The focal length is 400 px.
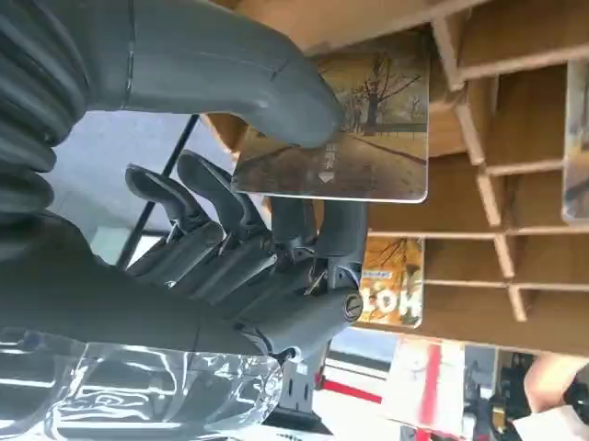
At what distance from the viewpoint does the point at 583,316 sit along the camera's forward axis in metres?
0.148

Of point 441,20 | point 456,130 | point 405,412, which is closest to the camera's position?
point 441,20

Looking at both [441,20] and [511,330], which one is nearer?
[441,20]

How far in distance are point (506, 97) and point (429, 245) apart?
70 millimetres

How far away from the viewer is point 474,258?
0.161 meters

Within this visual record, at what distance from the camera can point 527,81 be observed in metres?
0.134

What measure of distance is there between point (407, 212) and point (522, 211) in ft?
0.143

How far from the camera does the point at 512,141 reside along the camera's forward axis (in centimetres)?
12.5

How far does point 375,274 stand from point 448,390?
276mm

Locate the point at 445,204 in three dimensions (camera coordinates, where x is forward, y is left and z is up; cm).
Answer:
(15.3, -6.0, 0.6)

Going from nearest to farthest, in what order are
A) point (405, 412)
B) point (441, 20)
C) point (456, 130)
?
point (441, 20), point (456, 130), point (405, 412)

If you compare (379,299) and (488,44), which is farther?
(379,299)

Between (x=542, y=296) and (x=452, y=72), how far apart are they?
0.107 metres

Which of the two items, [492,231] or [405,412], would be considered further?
[405,412]

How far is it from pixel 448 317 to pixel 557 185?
0.254 feet

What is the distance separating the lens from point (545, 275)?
0.140 meters

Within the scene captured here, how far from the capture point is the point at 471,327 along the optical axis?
0.172 metres

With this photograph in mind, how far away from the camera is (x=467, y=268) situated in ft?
0.528

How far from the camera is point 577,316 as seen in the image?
0.490 feet

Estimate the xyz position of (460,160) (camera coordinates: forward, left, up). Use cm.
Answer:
(15.9, -6.9, 2.5)

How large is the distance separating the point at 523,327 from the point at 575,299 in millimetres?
24

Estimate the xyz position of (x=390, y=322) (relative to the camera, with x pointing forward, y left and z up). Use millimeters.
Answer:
(175, -43, -46)

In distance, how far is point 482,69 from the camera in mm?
109
